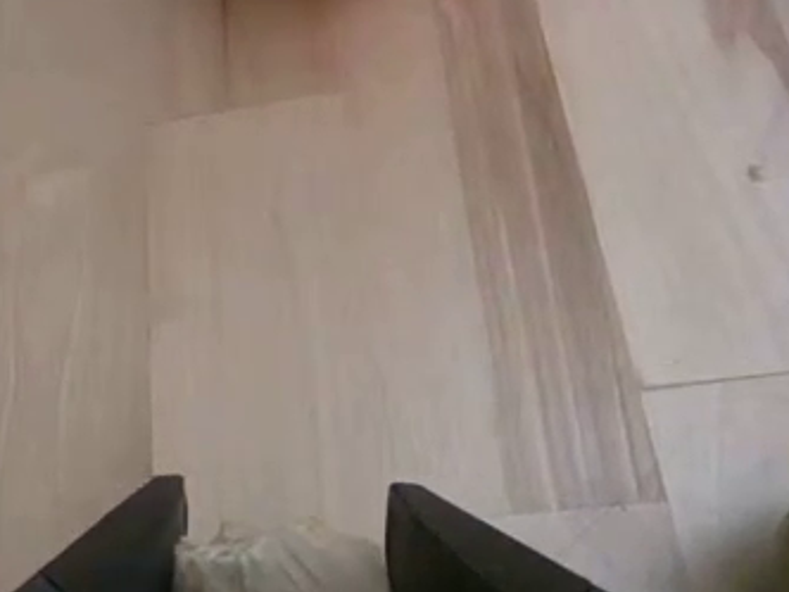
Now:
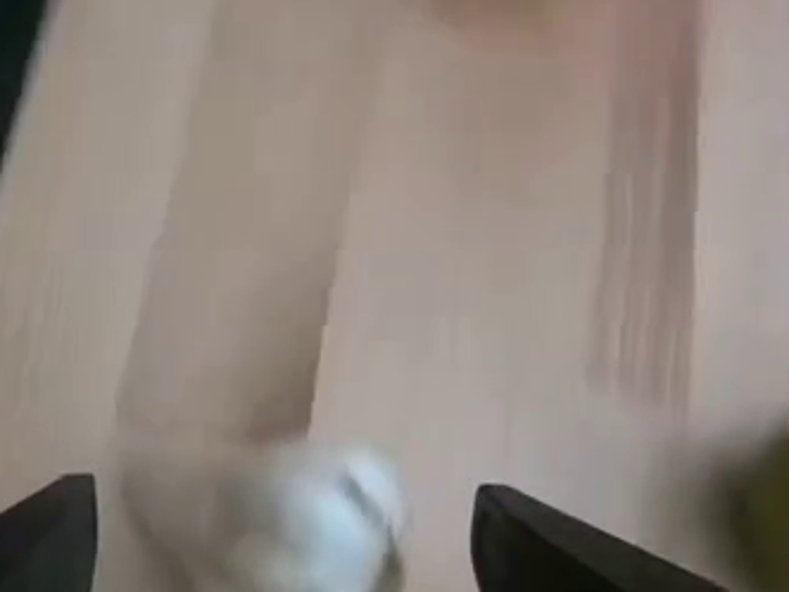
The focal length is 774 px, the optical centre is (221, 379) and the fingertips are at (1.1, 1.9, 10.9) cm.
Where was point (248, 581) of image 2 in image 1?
out of view
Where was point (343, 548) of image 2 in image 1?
out of view
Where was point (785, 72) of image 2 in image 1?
[657, 30]
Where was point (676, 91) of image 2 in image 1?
[525, 88]
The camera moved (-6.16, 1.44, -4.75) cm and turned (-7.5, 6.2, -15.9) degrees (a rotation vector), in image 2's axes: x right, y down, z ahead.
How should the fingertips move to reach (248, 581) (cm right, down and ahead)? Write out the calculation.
In image 1: out of view, so can't triangulate
Estimated depth ≈ 15.1 cm
Right of the camera = (x - centre x) × depth / focal length = (248 - 221) × 15.1 / 774 = 0.5 cm
Down from the camera = (y - centre y) × depth / focal length = (581 - 379) × 15.1 / 774 = 3.9 cm
Offset = (right, down, depth) - fingertips = (0.5, 3.9, 15.1) - (1.1, 1.9, 10.9) = (-0.6, 2.0, 4.2) cm
Between the fingers? no
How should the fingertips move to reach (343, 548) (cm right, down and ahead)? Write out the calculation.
In image 1: out of view, so can't triangulate
Estimated depth ≈ 14.6 cm
Right of the camera = (x - centre x) × depth / focal length = (343 - 221) × 14.6 / 774 = 2.3 cm
Down from the camera = (y - centre y) × depth / focal length = (548 - 379) × 14.6 / 774 = 3.2 cm
Offset = (right, down, depth) - fingertips = (2.3, 3.2, 14.6) - (1.1, 1.9, 10.9) = (1.2, 1.3, 3.7) cm
Between the fingers? no
